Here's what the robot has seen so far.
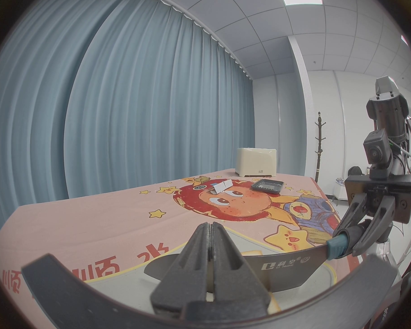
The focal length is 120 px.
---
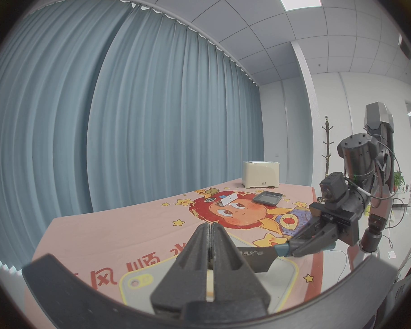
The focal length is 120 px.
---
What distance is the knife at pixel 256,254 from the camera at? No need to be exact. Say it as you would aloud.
fourteen centimetres

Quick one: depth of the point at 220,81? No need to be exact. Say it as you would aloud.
one hundred fifty-five centimetres

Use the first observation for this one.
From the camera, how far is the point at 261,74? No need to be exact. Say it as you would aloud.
two hundred thirty-four centimetres

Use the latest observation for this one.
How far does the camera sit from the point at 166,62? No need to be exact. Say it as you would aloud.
ninety-five centimetres

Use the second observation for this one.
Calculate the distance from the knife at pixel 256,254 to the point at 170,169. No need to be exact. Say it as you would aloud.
one hundred four centimetres

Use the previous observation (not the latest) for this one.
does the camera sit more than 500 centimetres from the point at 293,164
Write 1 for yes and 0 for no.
0

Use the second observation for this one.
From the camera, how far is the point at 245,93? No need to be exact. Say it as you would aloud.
two hundred twelve centimetres

